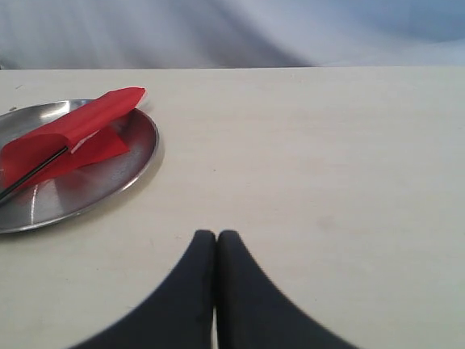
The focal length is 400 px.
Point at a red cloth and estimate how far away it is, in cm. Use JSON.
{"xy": [83, 130], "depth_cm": 47.1}
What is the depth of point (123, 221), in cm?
39.3
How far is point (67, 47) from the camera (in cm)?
120.4
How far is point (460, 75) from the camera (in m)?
0.61
